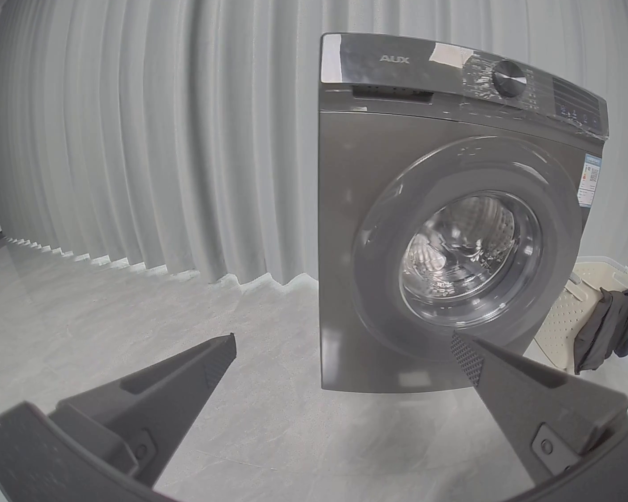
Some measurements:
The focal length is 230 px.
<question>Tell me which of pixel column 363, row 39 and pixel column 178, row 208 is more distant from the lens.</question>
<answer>pixel column 178, row 208</answer>
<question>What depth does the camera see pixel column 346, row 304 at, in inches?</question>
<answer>18.0</answer>
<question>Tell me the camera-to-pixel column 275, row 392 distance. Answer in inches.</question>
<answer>25.4</answer>
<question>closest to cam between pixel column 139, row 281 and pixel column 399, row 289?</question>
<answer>pixel column 399, row 289</answer>
